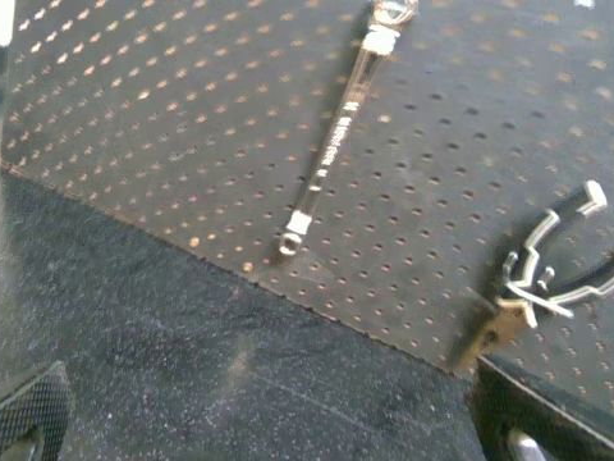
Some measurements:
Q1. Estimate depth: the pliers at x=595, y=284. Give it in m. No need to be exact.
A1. 0.28 m

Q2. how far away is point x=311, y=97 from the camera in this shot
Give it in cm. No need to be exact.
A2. 31 cm

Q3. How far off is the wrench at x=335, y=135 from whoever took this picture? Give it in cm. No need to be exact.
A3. 31 cm

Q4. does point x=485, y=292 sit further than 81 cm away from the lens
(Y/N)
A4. N

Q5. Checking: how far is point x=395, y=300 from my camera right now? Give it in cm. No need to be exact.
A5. 35 cm

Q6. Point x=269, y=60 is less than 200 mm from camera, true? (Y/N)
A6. N

